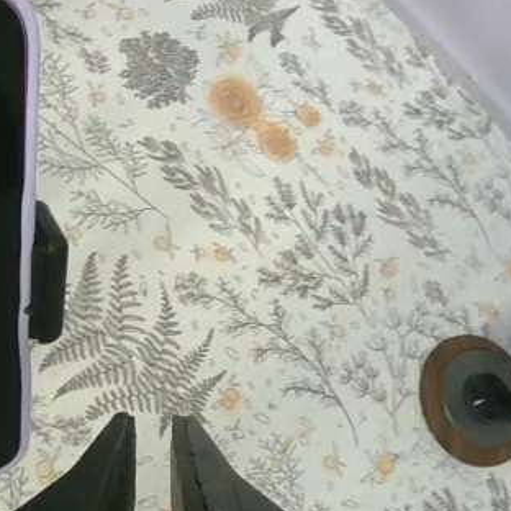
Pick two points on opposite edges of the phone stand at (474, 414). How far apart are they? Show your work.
Actual size ≈ 9.3 cm
Edges: (474, 336), (474, 465)
Size in pixels = 465 − 336 = 129 px
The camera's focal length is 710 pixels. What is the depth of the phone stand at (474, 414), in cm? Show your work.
Depth = focal length × actual size / size in pixels = 710 × 9.3 / 129 = 51.2 cm
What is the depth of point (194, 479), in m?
0.105
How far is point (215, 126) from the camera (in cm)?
48.9
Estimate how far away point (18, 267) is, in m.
0.179
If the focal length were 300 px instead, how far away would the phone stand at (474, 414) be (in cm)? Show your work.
Depth = focal length × actual size / size in pixels = 300 × 9.3 / 129 = 21.6 cm
